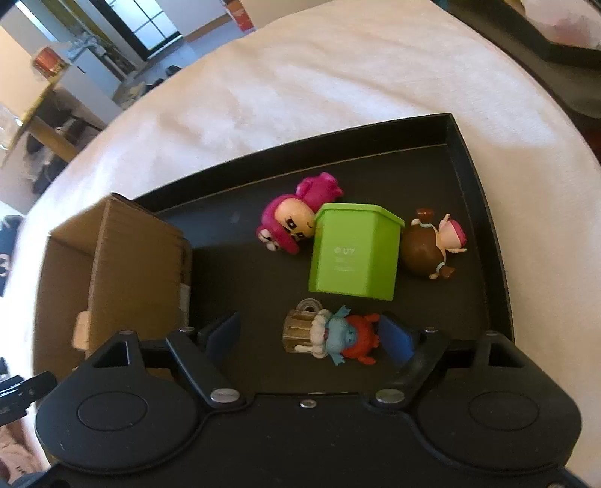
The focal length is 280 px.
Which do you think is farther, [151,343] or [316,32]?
[316,32]

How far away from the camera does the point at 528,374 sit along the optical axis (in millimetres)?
52

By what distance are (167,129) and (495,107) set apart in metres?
0.45

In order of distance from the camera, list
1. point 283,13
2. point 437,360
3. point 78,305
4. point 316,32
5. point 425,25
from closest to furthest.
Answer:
point 437,360
point 78,305
point 425,25
point 316,32
point 283,13

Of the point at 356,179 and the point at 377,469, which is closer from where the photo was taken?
the point at 377,469

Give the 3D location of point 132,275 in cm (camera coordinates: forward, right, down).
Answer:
(16.4, -12.1, 1.9)

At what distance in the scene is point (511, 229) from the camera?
0.16m

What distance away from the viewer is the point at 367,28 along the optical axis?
30.7 cm

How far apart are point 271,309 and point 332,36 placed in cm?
38.5

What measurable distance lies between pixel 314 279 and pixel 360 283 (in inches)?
1.02

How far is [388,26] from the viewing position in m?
0.29

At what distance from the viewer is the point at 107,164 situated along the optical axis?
1.439 feet

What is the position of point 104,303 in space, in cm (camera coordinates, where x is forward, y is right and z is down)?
(13.9, -12.8, 3.5)

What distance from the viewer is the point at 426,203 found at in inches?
7.29

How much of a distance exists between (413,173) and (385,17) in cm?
32.1

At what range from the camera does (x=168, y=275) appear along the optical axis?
19.4 cm

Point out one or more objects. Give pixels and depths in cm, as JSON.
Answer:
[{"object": "barrel", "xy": [300, 331], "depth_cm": 17.0}, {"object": "black tray", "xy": [473, 180], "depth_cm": 15.3}, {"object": "green bin", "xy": [353, 251], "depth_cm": 14.6}]

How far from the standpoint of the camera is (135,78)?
2.20 m
